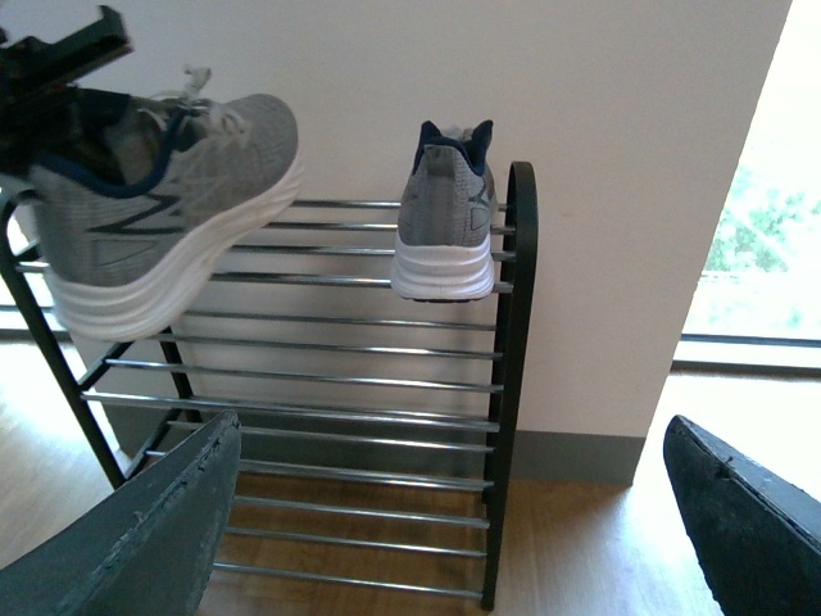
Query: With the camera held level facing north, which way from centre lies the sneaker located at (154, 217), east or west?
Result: west
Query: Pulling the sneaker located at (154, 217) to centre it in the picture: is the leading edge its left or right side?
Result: right
